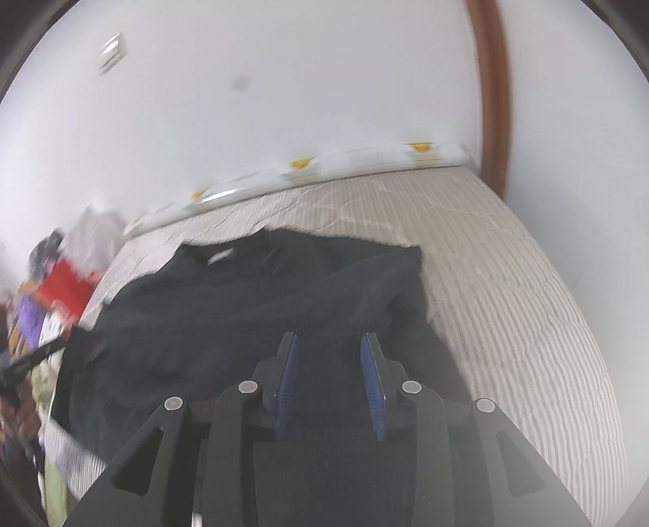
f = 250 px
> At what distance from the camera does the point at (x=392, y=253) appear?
25.2 cm.
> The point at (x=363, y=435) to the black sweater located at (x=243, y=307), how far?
17.4 cm.
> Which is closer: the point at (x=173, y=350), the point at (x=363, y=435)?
The point at (x=363, y=435).
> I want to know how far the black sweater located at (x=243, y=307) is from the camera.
25.3 cm.
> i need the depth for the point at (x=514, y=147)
36.8 cm.
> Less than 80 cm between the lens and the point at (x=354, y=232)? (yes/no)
Yes.
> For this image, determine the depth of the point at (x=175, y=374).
19.5 cm.
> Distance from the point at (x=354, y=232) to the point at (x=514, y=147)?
41.6 cm.
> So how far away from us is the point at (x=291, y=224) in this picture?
39.3 cm.
